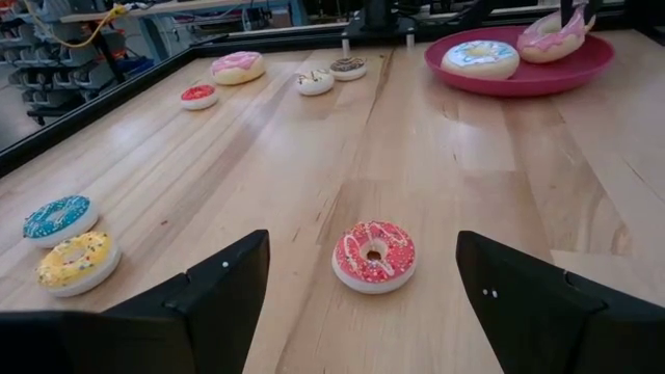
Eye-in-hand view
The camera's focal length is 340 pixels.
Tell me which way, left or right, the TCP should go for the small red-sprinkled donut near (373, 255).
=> Confirmed: right.
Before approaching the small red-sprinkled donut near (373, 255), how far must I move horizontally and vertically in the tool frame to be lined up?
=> It's 1.3 centimeters right and 5.1 centimeters down in the gripper's frame.
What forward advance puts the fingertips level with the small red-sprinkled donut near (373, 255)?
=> 8.1 centimeters ahead.
